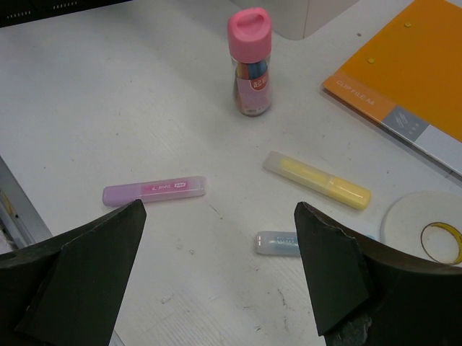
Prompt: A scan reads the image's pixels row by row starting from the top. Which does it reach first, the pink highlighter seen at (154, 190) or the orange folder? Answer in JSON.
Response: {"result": "the orange folder"}

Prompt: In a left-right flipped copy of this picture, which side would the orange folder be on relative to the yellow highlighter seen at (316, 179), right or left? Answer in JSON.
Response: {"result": "left"}

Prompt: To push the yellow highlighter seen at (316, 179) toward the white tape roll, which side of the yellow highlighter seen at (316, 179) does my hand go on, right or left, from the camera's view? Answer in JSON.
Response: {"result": "left"}

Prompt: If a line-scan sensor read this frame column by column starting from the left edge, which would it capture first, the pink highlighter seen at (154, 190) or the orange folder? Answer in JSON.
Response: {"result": "the pink highlighter"}

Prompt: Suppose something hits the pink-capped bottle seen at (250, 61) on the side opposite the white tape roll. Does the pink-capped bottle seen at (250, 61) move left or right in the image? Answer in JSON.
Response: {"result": "right"}

